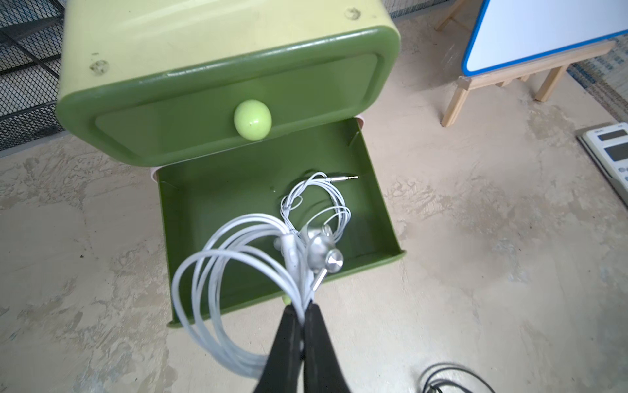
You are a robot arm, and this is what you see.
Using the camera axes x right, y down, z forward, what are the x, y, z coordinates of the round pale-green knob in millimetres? -29, -39, 124
